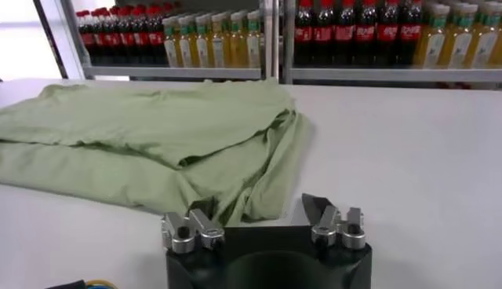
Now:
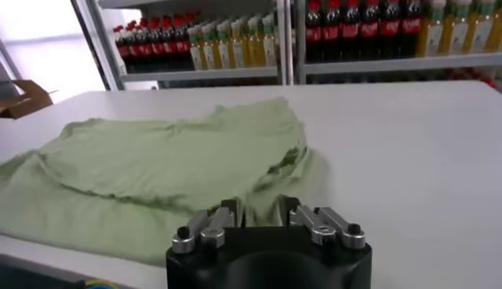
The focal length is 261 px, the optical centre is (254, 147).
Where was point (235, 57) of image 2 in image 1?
[215, 55]
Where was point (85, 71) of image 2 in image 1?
[52, 63]
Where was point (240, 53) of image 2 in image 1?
[220, 51]
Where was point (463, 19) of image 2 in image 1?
[466, 29]
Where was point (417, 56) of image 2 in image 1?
[415, 67]
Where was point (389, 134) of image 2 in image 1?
[408, 151]
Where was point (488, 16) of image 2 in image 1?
[493, 28]
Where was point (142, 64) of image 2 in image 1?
[108, 56]
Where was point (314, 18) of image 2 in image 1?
[305, 17]
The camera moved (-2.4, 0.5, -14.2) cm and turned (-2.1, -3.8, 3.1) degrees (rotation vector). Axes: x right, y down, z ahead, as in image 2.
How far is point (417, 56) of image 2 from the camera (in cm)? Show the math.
Match in image 1: (415, 67)
Lens distortion: small
Without the rotation = (415, 67) rotated by (2.1, 3.8, -3.1) degrees = (437, 43)
Parallax in x = 437 - 417 = 20 px
Pixels from centre = 437 - 254 = 183 px
Depth = (focal length × move right - pixels from centre × move ahead) / parallax = (261 × (-2.4) - 183 × (-14.2)) / 20 = (-626.4 - (-2598.6)) / 20 = 1972.2 / 20 = 98.6 cm
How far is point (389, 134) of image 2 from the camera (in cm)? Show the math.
Match in image 1: (408, 151)
Lens distortion: small
Without the rotation = (408, 151) rotated by (2.1, 3.8, -3.1) degrees = (432, 132)
Parallax in x = 432 - 389 = 43 px
Pixels from centre = 432 - 254 = 178 px
Depth = (focal length × move right - pixels from centre × move ahead) / parallax = (261 × (-2.4) - 178 × (-14.2)) / 43 = (-626.4 - (-2527.6)) / 43 = 1901.2 / 43 = 44.2 cm
